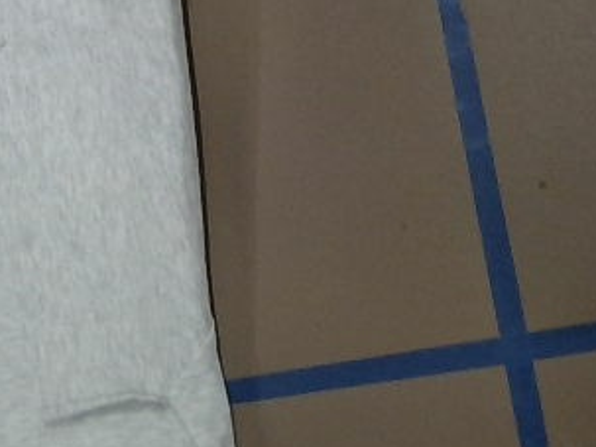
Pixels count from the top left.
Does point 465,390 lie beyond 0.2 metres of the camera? yes
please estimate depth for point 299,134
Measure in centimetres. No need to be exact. It's 38 centimetres away.
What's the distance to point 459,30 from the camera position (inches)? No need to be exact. That's 14 inches.
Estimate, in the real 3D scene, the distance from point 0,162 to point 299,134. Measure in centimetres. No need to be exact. Looks like 15 centimetres.
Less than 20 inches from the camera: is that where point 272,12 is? yes
